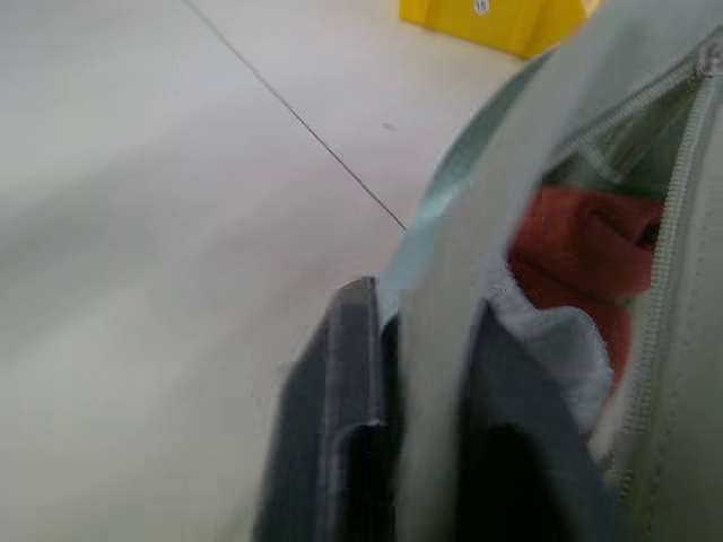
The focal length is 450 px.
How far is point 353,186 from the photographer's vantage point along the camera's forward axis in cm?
29.1

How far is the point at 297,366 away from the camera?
0.066 m

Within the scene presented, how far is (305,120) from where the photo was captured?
0.325 metres

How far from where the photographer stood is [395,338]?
7.3 cm

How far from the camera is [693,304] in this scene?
0.079m

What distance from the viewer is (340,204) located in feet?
0.925

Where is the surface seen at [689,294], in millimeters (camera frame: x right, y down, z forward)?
(61, 4, 80)

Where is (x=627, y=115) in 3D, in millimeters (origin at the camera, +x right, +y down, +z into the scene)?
(61, -35, 99)

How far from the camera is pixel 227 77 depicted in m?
0.344

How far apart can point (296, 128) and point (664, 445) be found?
29.3 cm

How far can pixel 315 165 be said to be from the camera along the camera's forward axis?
0.300 m

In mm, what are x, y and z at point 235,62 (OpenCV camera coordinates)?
(-96, -167, 355)

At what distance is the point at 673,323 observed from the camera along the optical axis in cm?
7.9

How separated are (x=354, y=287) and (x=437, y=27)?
1.312 ft
